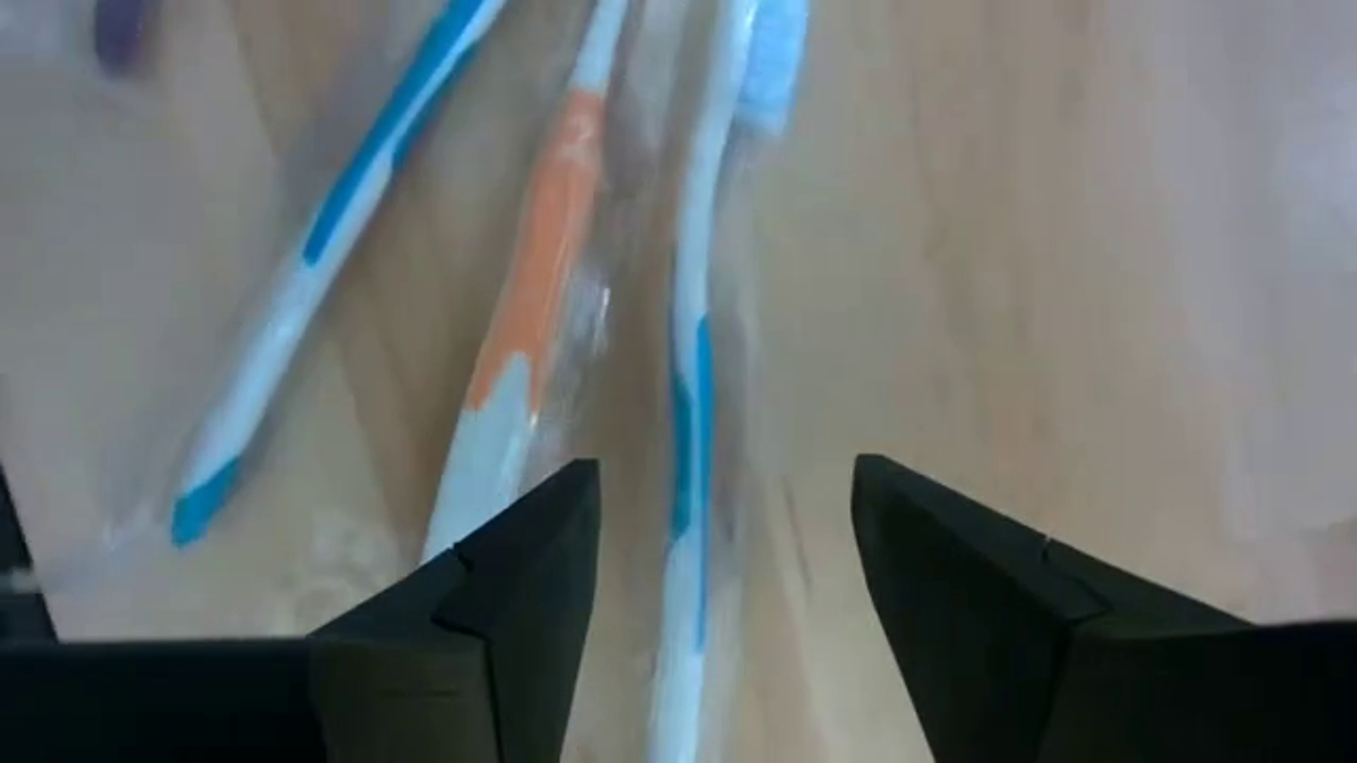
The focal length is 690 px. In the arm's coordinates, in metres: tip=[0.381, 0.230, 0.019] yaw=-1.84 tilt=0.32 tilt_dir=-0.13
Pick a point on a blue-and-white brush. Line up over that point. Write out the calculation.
Blue-and-white brush: at (690, 403)
Going straight down, the gripper lands at: (735, 465)
Error right in the image ≈ -0.009 m
Error up in the image ≈ 0.012 m
Image right, in the arm's axes = (cos(yaw), sin(yaw)) = (cos(-1.84), sin(-1.84)) = (-0.266, -0.964)
Image up, in the arm's axes = (-sin(yaw), cos(yaw)) = (0.964, -0.266)
Move = error right * image right + error up * image up = -0.009 * (-0.266, -0.964) + 0.012 * (0.964, -0.266) = (0.014, 0.005) m
Target = tip + move = (0.381, 0.230) + (0.014, 0.005) = (0.395, 0.235) m
Distance to move = sqrt(0.014^2 + 0.005^2) = 0.015 m
Lined up before moving (within 0.02 m)? 0.015 < 0.02, so yes
